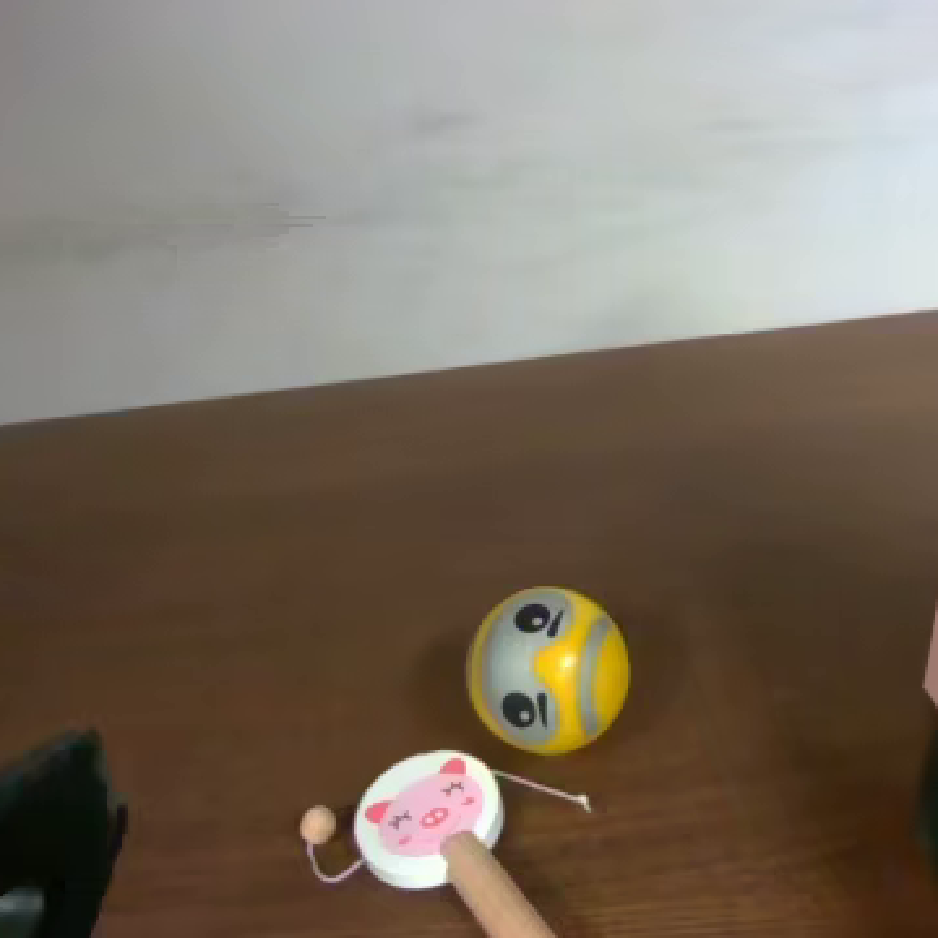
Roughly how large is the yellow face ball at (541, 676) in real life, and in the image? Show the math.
Real size ≈ 5.6 cm
Edges: (489, 729), (605, 613)
Size in pixels = √((605 − 489)² + (729 − 613)²) = 164 px
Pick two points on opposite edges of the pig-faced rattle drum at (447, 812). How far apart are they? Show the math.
Real size ≈ 4.7 cm
Edges: (423, 888), (466, 754)
Size in pixels = √((466 − 423)² + (888 − 754)²) = 141 px
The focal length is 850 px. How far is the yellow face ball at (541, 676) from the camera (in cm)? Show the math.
Distance = focal length × real size / size in pixels = 850 × 5.6 / 164 = 29.0 cm
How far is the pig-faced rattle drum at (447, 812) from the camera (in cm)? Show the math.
Distance = focal length × real size / size in pixels = 850 × 4.7 / 141 = 28.3 cm
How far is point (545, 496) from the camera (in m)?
0.469
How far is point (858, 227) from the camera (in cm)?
59.5
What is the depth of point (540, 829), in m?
0.285
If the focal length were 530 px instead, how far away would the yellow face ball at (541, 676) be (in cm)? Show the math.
Distance = focal length × real size / size in pixels = 530 × 5.6 / 164 = 18.1 cm
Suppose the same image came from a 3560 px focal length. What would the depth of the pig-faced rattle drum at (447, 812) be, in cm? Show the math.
Distance = focal length × real size / size in pixels = 3560 × 4.7 / 141 = 118.7 cm
